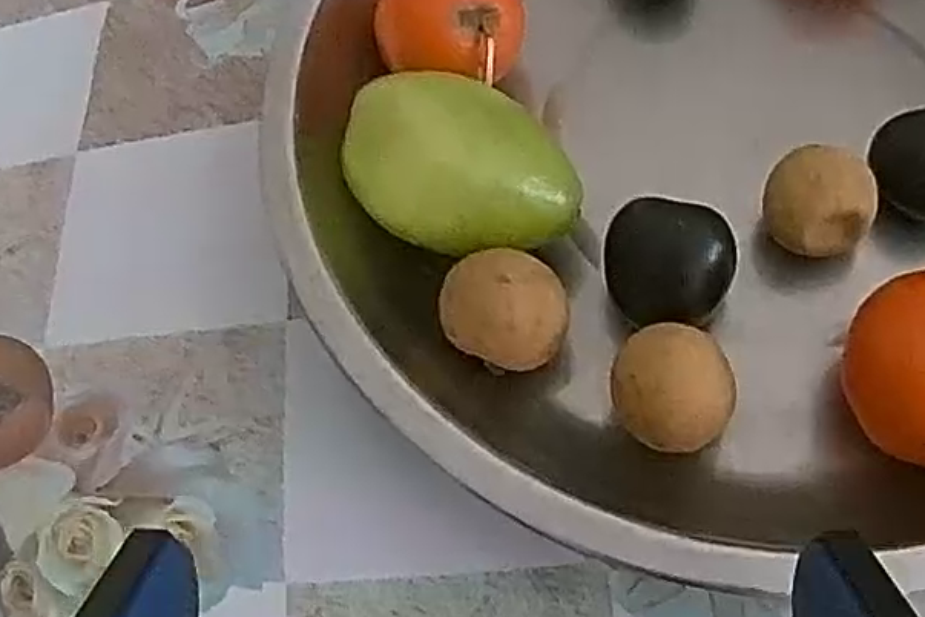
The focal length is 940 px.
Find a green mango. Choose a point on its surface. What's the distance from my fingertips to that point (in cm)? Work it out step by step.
Where the fingertips would meet: at (495, 555), depth ≈ 12.9 cm
Green mango: at (445, 158), depth ≈ 19.1 cm
Ahead = object depth − fingertip depth = 19.1 − 12.9 = 6.2 cm
Right of the fingertips ≈ -1.0 cm
Down from the fingertips ≈ -6.5 cm
Straight-line distance = √(ahead² + right² + down²) = √(6.2² + (-1.0)² + (-6.5)²) = 9.0 cm
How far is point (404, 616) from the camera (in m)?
0.181
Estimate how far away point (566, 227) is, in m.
0.199
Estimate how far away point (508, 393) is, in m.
0.192
